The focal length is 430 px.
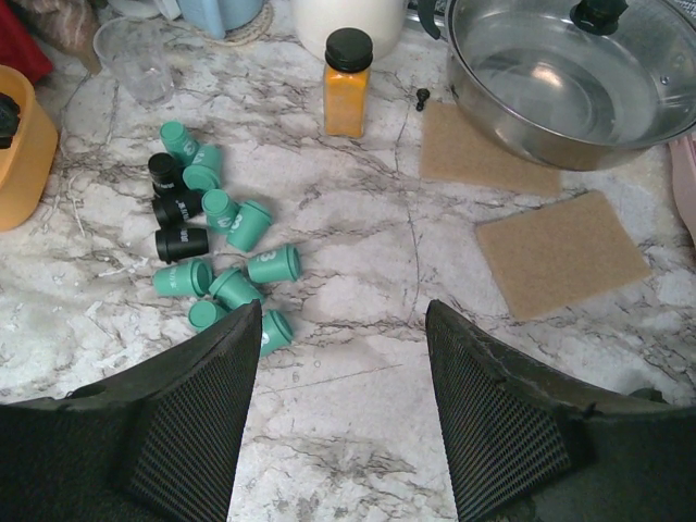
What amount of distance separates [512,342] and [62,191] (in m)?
0.47

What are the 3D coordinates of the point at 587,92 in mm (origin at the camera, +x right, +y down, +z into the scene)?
(281, -201, 499)

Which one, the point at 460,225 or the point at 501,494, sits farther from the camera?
the point at 460,225

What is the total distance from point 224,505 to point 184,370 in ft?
0.14

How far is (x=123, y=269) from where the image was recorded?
1.326 ft

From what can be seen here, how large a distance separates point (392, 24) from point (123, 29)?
327 mm

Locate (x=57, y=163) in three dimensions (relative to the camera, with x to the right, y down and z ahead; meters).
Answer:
(-0.308, -0.105, 0.443)

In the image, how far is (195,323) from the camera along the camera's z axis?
34.8 centimetres

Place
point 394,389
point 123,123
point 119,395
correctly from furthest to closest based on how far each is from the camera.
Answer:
point 123,123
point 394,389
point 119,395

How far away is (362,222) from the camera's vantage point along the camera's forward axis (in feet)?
1.42

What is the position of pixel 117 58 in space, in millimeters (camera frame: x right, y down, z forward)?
(-274, -242, 498)

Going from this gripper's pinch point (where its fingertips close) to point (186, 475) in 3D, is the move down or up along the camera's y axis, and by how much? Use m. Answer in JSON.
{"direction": "down", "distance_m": 0.024}

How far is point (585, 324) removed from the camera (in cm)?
40.2

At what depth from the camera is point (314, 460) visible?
1.152 feet

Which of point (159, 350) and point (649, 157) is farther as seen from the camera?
point (649, 157)

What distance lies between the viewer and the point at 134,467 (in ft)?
0.21

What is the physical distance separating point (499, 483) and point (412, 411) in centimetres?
30.4

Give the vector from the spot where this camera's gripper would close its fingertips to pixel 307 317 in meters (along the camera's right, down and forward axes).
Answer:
(-0.034, 0.031, 0.245)

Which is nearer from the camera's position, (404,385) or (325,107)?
(404,385)

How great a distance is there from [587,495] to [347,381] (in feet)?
1.09

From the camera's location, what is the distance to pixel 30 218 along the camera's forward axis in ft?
1.38

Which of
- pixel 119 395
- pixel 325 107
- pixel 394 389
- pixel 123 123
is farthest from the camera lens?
pixel 123 123

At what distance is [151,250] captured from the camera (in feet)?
1.35

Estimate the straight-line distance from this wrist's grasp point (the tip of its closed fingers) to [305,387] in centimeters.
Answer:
24.3

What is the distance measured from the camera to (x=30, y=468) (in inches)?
1.89

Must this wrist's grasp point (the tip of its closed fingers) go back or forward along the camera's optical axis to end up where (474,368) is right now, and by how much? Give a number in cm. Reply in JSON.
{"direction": "back", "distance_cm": 5.9}

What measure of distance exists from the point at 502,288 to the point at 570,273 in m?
0.07
